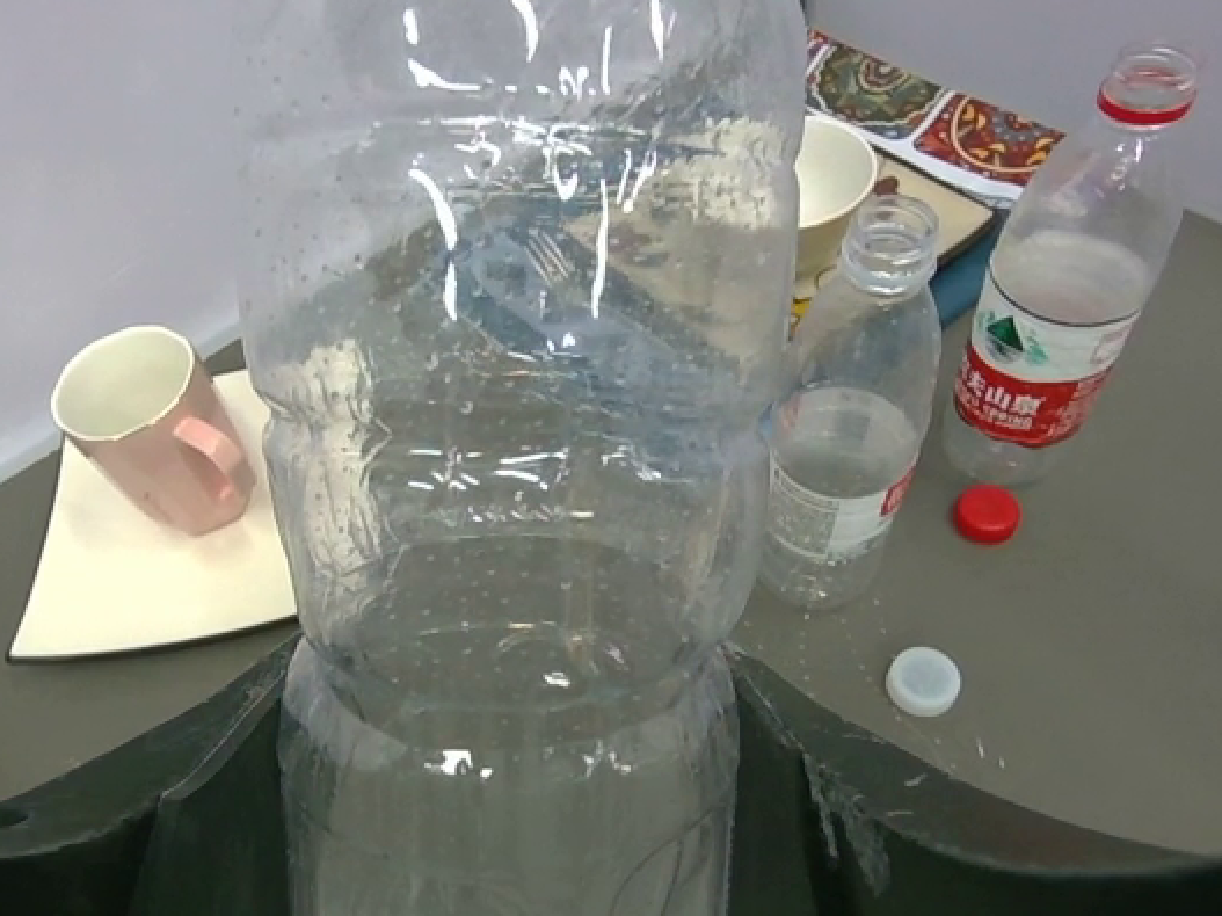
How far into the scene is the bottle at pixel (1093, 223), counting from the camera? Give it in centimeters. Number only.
36.5
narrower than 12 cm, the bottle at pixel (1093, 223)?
Yes
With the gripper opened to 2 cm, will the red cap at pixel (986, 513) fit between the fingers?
No
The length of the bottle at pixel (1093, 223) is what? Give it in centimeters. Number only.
21.4
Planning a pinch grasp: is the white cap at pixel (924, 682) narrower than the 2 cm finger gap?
No
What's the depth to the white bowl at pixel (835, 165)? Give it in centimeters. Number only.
57.7
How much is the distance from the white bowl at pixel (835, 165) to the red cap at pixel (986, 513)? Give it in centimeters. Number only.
25.0
